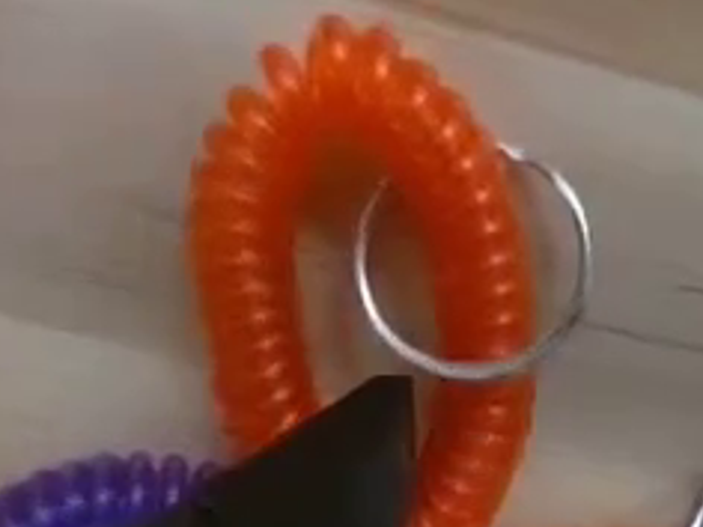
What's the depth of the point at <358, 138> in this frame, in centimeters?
About 9.9 cm.
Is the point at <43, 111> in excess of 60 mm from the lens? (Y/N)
Y.
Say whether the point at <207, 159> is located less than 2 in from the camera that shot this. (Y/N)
N.
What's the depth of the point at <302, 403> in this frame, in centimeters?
About 11.0 cm.
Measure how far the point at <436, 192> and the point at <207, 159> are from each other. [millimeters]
About 24 mm.
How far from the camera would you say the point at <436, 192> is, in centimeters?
About 9.9 cm.
